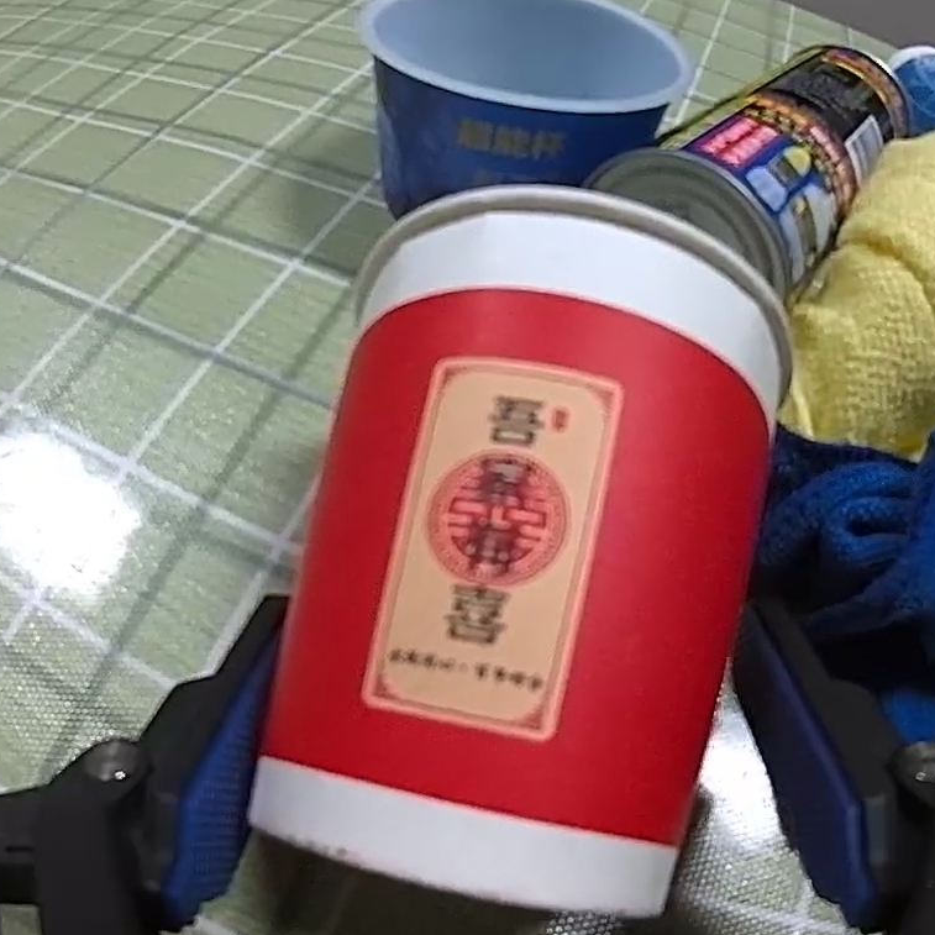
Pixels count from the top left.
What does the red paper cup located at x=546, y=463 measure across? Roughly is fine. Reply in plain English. The span of the red paper cup located at x=546, y=463 from edge to edge is 5 cm.
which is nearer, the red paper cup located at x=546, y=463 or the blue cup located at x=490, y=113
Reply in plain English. Comparing how far the red paper cup located at x=546, y=463 and the blue cup located at x=490, y=113 are from the camera, the nearer is the red paper cup.
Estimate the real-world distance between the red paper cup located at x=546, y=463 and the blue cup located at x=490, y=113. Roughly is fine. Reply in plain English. The Euclidean distance from the red paper cup located at x=546, y=463 to the blue cup located at x=490, y=113 measures 10 cm.
